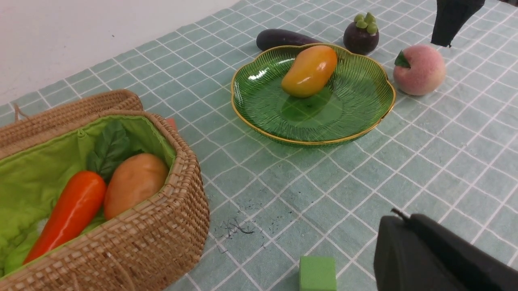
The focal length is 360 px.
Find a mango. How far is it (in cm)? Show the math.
Position in the image: (310, 73)
Edge pixels: (293, 61), (327, 81)
Size in the image = sqrt((327 - 293)^2 + (81 - 61)^2) = 39 px
Actual size: about 5.9 cm
Distance = focal length * actual size / size in the image = 360 * 5.9 / 39 = 54.5 cm
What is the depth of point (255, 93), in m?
0.567
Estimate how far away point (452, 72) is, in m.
0.605
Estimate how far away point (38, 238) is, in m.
0.347
